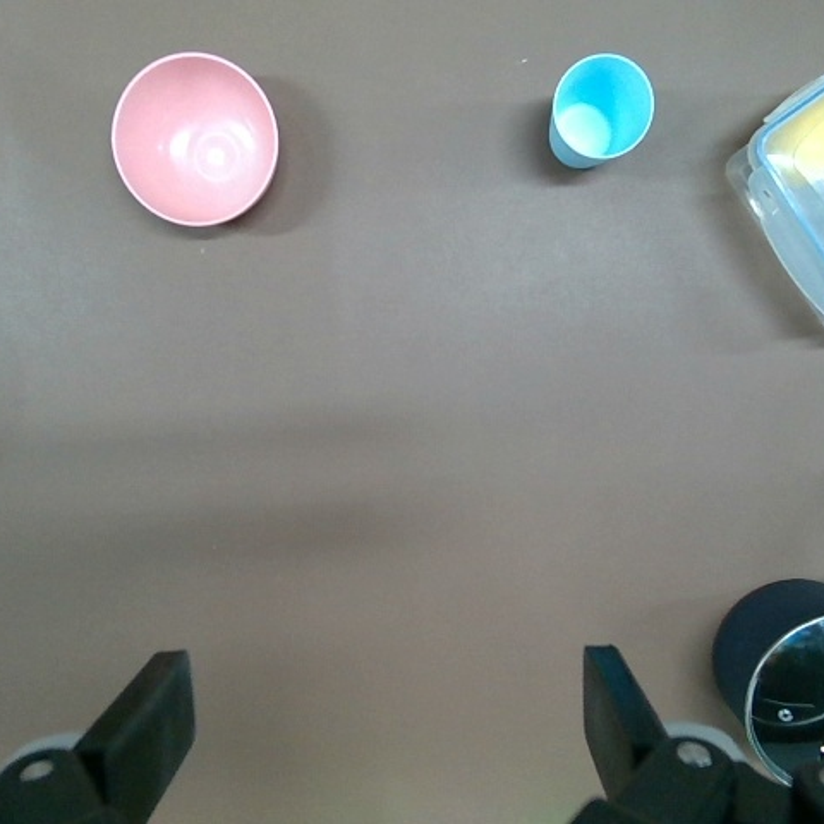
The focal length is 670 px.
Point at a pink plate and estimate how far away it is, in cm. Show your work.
Position in the image: (193, 129)
Edge pixels: (194, 54), (194, 225)
Span in the image = 225 - 54 = 171 px
Actual span ≈ 13.5 cm
Depth = focal length × actual span / span in the image = 670 × 13.5 / 171 = 52.9 cm
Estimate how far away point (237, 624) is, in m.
0.638
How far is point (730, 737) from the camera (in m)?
0.647
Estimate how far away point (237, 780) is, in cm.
66.0
